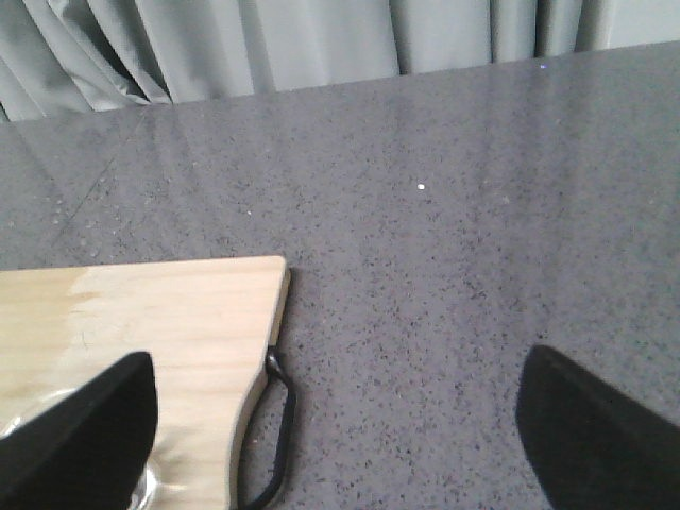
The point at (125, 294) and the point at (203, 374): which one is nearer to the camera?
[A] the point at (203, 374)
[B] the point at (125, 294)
A

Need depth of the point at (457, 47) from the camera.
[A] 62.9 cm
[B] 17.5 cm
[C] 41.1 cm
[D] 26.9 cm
A

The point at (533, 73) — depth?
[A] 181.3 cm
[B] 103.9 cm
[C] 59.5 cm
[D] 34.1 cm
C

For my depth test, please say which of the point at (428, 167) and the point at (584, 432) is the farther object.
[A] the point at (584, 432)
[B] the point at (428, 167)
B

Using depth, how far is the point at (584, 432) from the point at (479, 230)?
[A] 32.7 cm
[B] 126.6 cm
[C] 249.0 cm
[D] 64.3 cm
A

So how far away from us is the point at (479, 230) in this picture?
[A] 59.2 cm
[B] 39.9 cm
B

